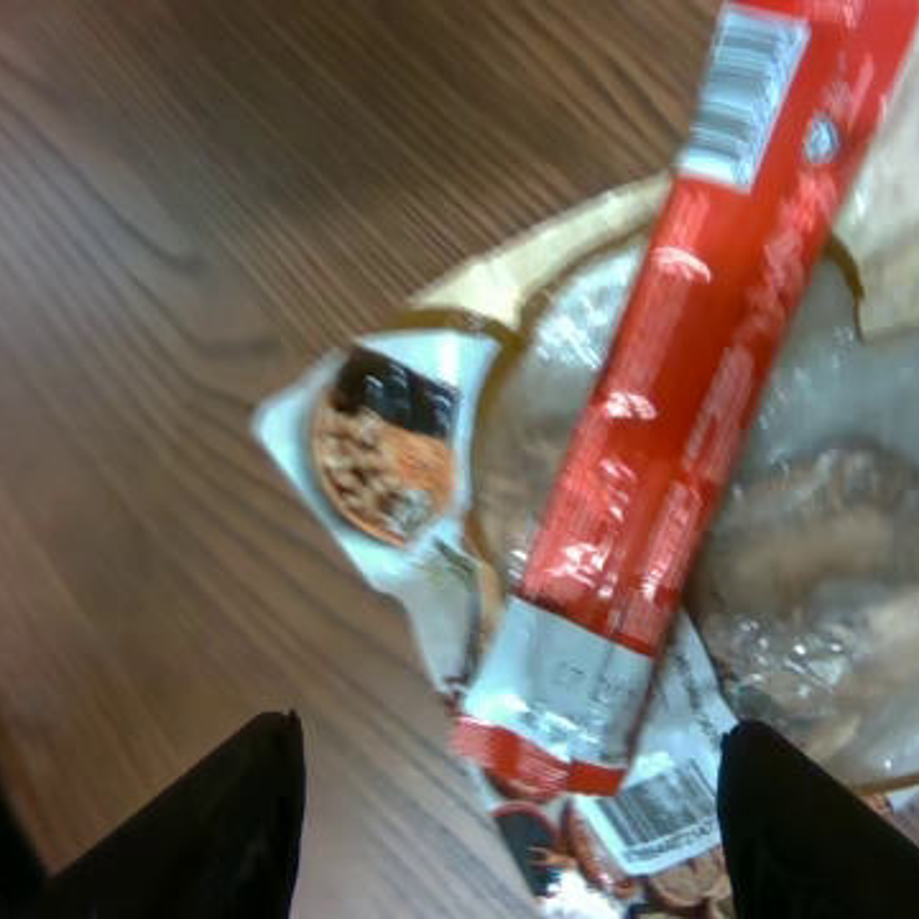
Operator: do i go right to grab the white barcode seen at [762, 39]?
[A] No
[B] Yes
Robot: [B] Yes
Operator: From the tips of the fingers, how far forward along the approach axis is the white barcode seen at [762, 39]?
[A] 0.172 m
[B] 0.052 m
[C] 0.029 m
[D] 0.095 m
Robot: [D] 0.095 m
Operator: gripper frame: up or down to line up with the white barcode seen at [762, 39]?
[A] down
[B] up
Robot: [B] up
